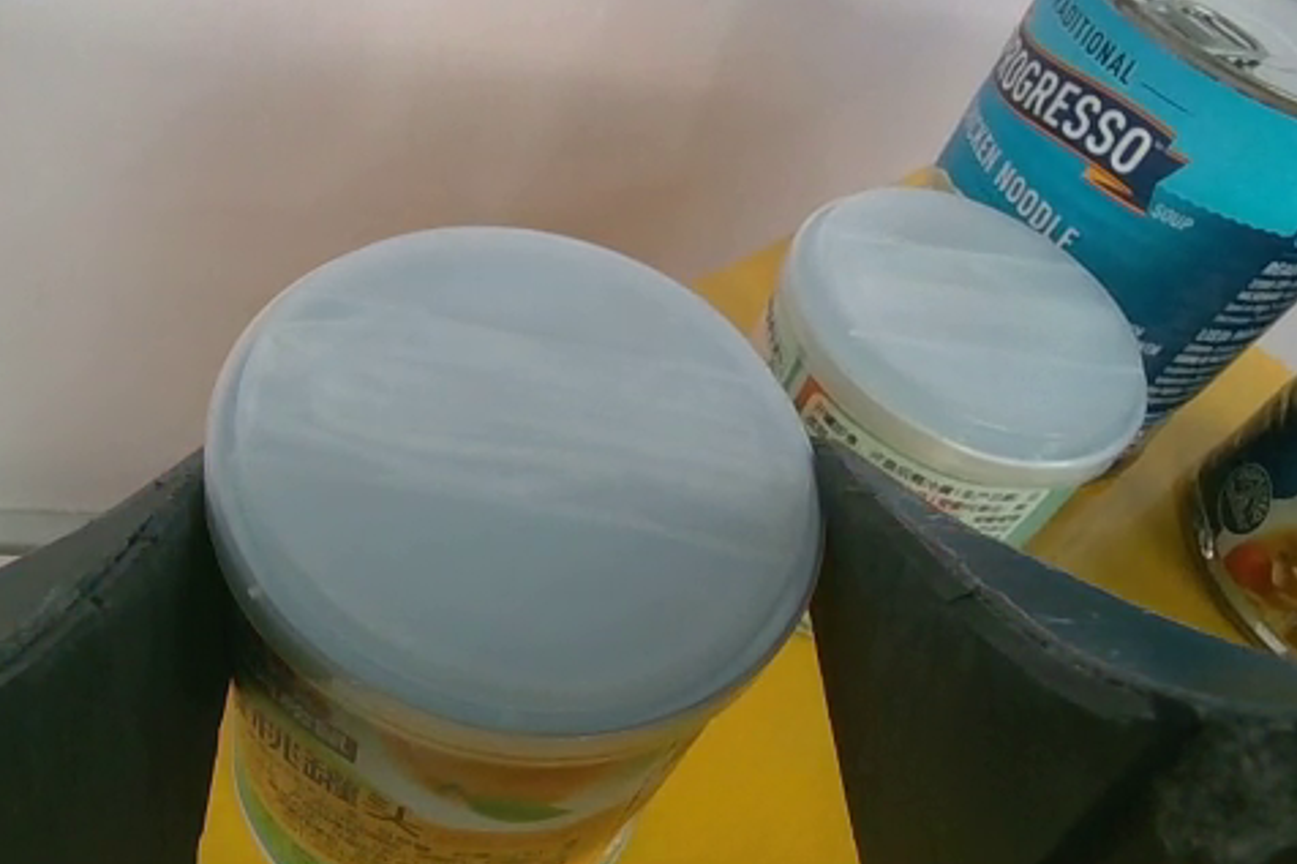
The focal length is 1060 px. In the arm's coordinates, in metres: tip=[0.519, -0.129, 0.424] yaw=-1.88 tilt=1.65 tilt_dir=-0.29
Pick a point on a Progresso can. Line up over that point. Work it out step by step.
Progresso can: pixel (1192, 107)
Spot straight below the gripper: (526, 472)
Offset right in the picture ~ 0.117 m
Offset up in the picture ~ 0.074 m
Picture right, in the arm's axes = (cos(yaw), sin(yaw)) = (cos(-1.88), sin(-1.88)) = (-0.304, -0.953)
Picture up, in the arm's axes = (-sin(yaw), cos(yaw)) = (0.953, -0.304)
Move = offset right * picture right + offset up * picture up = 0.117 * (-0.304, -0.953) + 0.074 * (0.953, -0.304) = (0.035, -0.134) m
Goal = tip + move = (0.519, -0.129) + (0.035, -0.134) = (0.554, -0.263) m
Length of the move = sqrt(0.035**2 + (-0.134)**2) = 0.138 m
Lined up before the move (within 0.02 m)? 0.138 >= 0.02, so no
